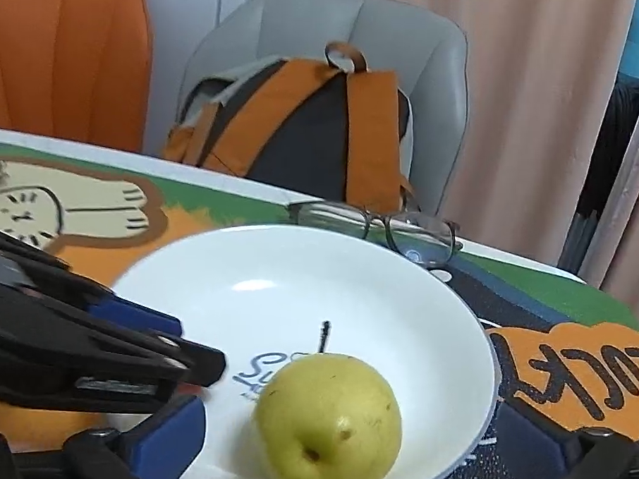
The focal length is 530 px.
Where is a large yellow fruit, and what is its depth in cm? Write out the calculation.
Position in the image: (326, 416)
Endpoints: (263, 445), (398, 406)
Size in the image = √((398 − 263)² + (445 − 406)²) = 141 px
Actual size ≈ 5.3 cm
Distance from the camera = focal length × actual size ÷ size in the image = 530 × 5.3 ÷ 141 = 19.9 cm
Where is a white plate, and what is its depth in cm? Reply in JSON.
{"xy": [252, 292], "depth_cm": 31.4}
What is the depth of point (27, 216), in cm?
36.9
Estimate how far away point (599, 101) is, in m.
1.256
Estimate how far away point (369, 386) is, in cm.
19.5
